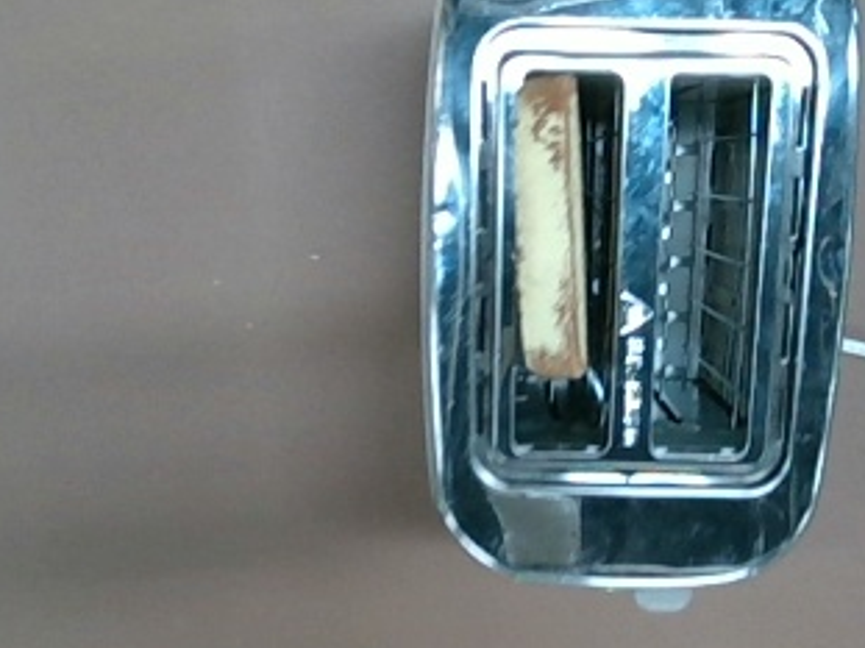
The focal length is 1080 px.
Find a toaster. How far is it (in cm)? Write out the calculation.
Location: (643, 104)
Edges: (424, 239), (846, 260)
Span in pixels = √((846 - 424)² + (260 - 239)²) = 423 px
Real span ≈ 15.4 cm
Depth = focal length · real span / span in pixels = 1080 · 15.4 / 423 = 39.3 cm
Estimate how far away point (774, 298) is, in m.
0.40
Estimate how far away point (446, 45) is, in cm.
37.9
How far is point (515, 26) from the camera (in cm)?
37.1
